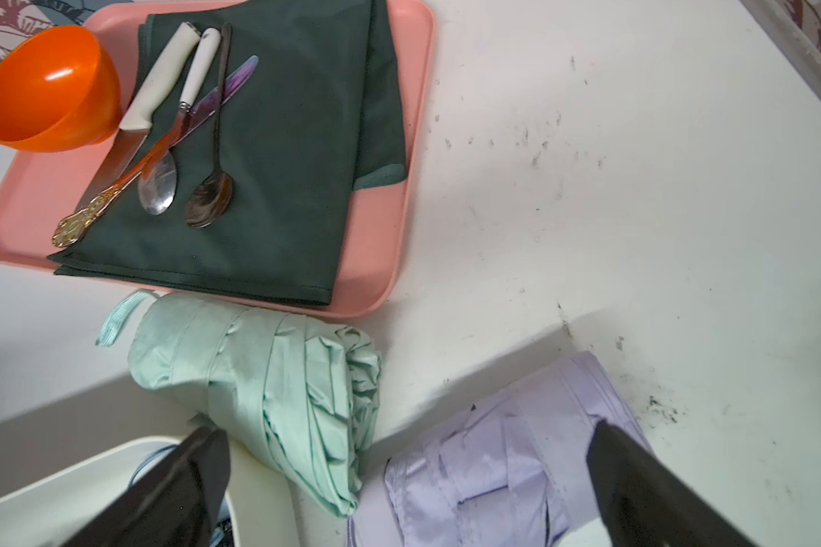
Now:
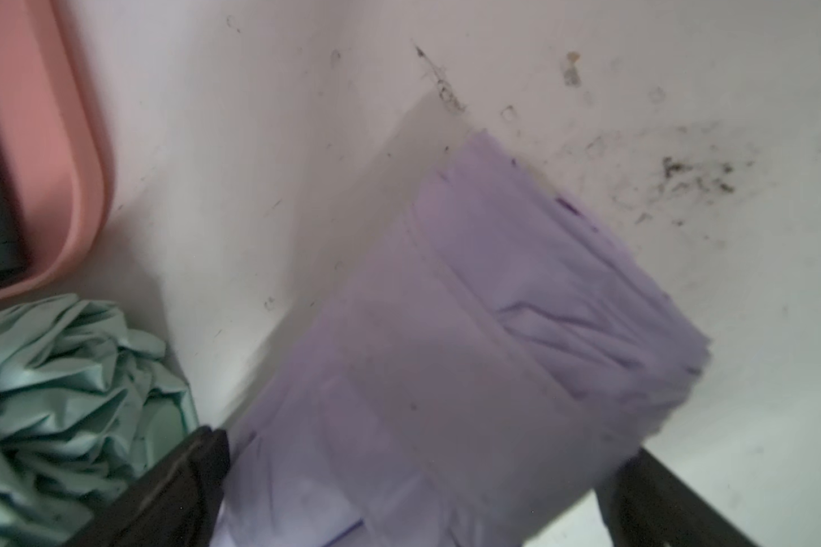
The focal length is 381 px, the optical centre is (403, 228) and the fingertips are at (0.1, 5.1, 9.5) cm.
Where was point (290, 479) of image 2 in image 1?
[478, 453]
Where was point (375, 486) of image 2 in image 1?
[518, 467]
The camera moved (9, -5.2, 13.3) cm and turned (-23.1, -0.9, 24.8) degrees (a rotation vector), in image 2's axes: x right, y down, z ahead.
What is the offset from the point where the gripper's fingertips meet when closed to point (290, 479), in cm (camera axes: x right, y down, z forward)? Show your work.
Same point in image 1: (478, 453)
Lens distortion: small
Corrected for the turn = (478, 453) rotated by (23.1, 0.9, -24.8) degrees = (522, 237)
Disparity in y = 237 − 479 = -242 px
Pixels from centre = 237 − 228 = 9 px
Depth = (focal length × move down − pixels from centre × move ahead) ÷ disparity = (381 × (-5.2) − 9 × 13.3) ÷ (-242) = (-1981.2 − 119.7) ÷ (-242) = -2100.9 ÷ (-242) = 8.7 cm
Right of the camera ≈ -2.6 cm
Down from the camera ≈ 5.4 cm
From the fingertips = (right, down, depth) − fingertips = (-2.6, 5.4, 8.7) − (0.1, 5.1, 9.5) = (-2.7, 0.3, -0.8) cm
Between the fingers? maybe
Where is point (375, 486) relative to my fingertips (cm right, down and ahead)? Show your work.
Same point in image 1: (518, 467)
Lens distortion: small
Corrected for the turn = (518, 467) rotated by (23.1, 0.9, -24.8) degrees = (559, 233)
Disparity in y = 233 − 486 = -253 px
Pixels from centre = 233 − 228 = 5 px
Depth = (focal length × move down − pixels from centre × move ahead) ÷ disparity = (381 × (-5.2) − 5 × 13.3) ÷ (-253) = (-1981.2 − 66.5) ÷ (-253) = -2047.7 ÷ (-253) = 8.1 cm
Right of the camera ≈ -0.6 cm
Down from the camera ≈ 5.1 cm
From the fingertips = (right, down, depth) − fingertips = (-0.6, 5.1, 8.1) − (0.1, 5.1, 9.5) = (-0.7, 0.0, -1.4) cm
Between the fingers? yes
